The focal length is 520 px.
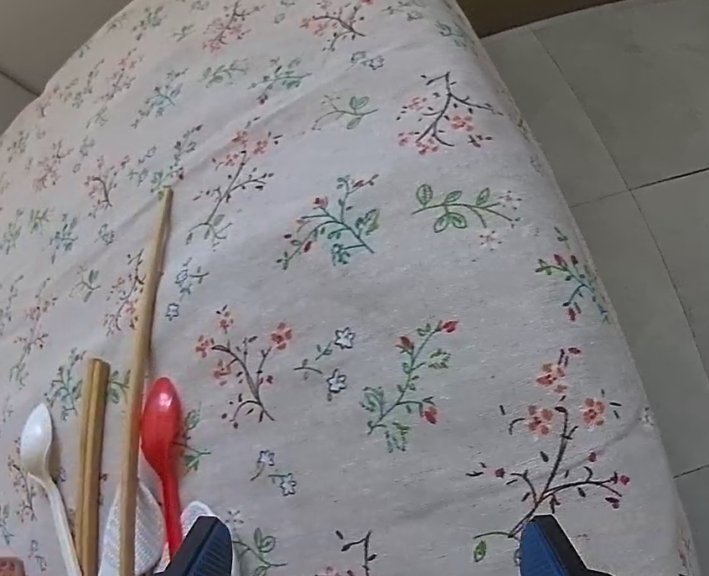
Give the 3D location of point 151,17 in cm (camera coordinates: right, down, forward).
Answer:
(-18.6, -26.1, 40.6)

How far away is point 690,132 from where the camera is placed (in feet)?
1.610

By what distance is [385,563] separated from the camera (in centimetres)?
17.0

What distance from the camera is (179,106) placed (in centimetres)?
33.0

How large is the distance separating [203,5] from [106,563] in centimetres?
41.4

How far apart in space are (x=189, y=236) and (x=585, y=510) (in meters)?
0.234

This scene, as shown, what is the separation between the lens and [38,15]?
75.3cm

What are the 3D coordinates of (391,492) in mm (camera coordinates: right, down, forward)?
(14, 75, 178)

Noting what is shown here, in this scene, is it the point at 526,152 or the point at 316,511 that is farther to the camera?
the point at 526,152

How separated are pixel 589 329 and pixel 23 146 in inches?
21.25

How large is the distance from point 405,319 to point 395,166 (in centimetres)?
7.3

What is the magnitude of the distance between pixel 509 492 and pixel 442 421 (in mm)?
36

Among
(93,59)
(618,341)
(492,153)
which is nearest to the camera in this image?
(618,341)

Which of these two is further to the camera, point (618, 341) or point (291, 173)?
point (291, 173)

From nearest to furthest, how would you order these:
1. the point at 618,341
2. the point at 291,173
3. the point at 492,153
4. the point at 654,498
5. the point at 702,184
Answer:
the point at 654,498 < the point at 618,341 < the point at 492,153 < the point at 291,173 < the point at 702,184

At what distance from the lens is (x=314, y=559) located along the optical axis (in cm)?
18.2

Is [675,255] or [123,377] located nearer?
[123,377]

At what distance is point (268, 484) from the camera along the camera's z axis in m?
0.201

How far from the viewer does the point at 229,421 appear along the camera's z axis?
22.0 centimetres

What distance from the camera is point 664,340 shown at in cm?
43.2

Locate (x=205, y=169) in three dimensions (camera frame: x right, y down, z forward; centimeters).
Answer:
(-8.7, -7.2, 29.1)

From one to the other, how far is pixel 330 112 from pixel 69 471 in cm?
25.1

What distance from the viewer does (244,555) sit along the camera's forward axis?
194 millimetres
